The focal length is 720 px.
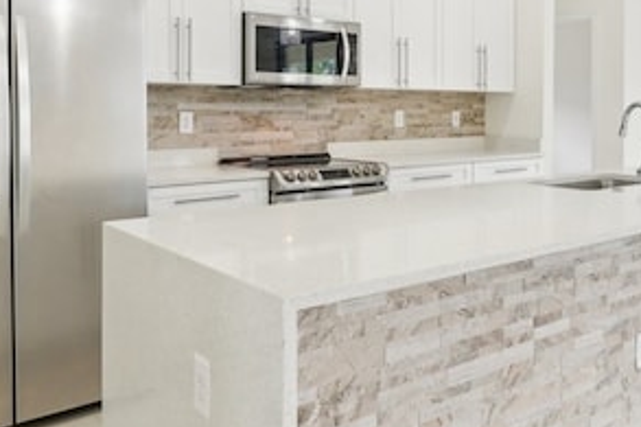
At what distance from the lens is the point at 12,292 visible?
2.99 m

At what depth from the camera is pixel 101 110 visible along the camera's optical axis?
10.1 ft

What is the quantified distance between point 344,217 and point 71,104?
1400 mm

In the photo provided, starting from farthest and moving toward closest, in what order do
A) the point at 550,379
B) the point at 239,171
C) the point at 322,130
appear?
the point at 322,130 > the point at 239,171 > the point at 550,379

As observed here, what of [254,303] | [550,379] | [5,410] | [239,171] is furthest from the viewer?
[239,171]

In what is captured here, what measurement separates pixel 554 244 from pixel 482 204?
658 mm

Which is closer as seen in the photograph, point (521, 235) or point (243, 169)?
point (521, 235)

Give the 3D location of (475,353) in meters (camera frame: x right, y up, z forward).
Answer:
(0.46, -0.40, 2.10)

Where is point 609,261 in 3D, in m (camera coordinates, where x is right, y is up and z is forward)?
(1.02, -0.17, 2.46)

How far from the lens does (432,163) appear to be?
4.35m

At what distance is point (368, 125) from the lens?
491 cm

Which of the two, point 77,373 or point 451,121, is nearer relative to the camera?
point 77,373

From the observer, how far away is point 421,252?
1692 millimetres

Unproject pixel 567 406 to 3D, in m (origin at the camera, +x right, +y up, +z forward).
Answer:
(0.82, -0.63, 2.36)

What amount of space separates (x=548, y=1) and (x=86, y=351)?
3.78m

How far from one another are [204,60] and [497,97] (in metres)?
2.51

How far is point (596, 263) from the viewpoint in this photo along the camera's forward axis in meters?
2.40

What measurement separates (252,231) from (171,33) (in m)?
2.08

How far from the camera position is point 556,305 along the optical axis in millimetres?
2290

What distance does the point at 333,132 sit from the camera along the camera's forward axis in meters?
4.75

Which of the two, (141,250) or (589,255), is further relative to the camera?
(589,255)

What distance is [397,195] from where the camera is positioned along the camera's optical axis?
263cm

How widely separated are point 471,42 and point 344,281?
12.8ft
